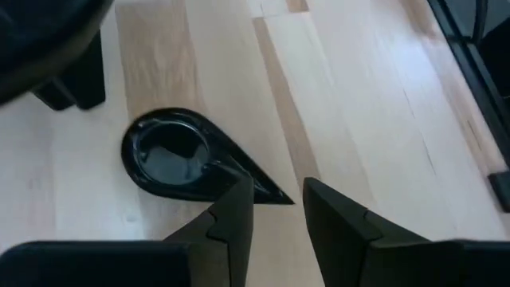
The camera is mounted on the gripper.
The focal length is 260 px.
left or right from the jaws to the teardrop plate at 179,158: left
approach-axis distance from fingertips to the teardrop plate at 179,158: 3.4 cm
